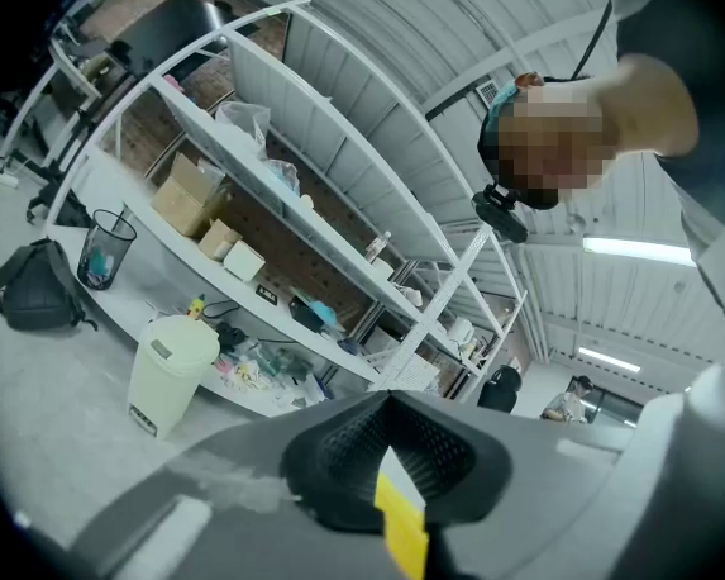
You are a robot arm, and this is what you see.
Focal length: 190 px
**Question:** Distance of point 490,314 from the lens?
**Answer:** That's 1299mm.

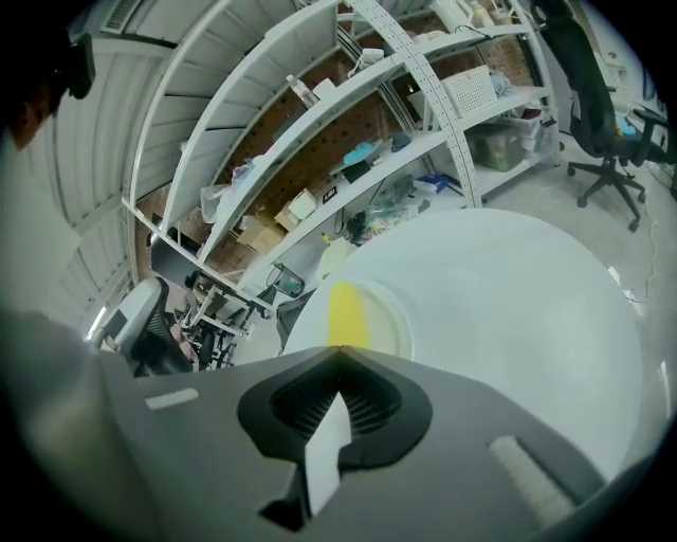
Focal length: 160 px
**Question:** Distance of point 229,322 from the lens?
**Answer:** That's 2805mm.

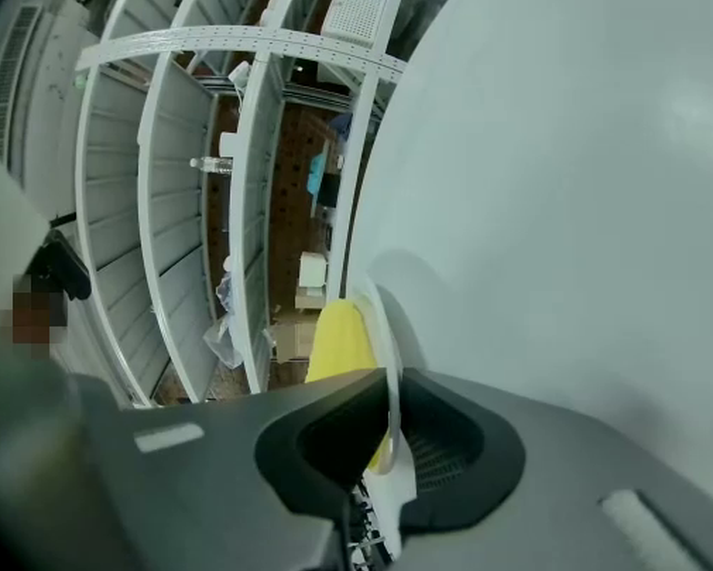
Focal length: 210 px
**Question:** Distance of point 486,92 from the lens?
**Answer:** That's 59mm.

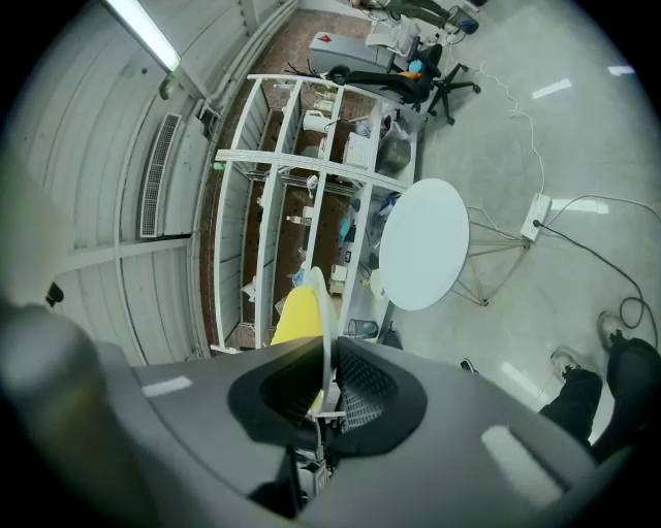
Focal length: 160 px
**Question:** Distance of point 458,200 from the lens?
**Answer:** That's 343mm.

